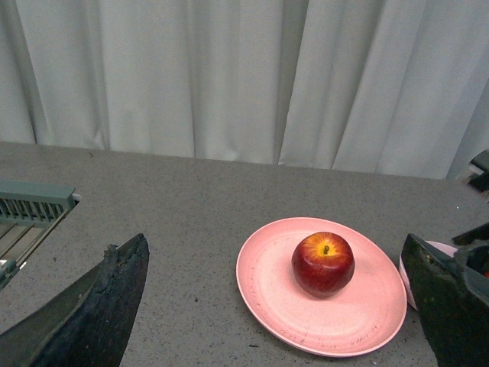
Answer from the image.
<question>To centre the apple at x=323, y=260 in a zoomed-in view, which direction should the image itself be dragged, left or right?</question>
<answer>Left.</answer>
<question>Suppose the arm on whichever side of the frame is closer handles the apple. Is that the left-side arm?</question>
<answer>No.</answer>
